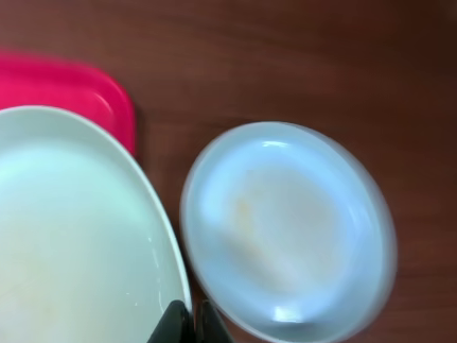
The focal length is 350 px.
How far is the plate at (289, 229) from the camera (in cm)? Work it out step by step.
Actual size: about 19.6 cm
Edge pixels: (233, 130), (343, 339)
Apparent size = sqrt((343 - 233)^2 + (339 - 130)^2) = 236 px
Distance from the camera = focal length * actual size / apparent size = 350 * 19.6 / 236 = 29.1 cm
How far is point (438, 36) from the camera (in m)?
0.47
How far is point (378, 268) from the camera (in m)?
0.30
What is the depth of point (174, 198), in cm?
28.9
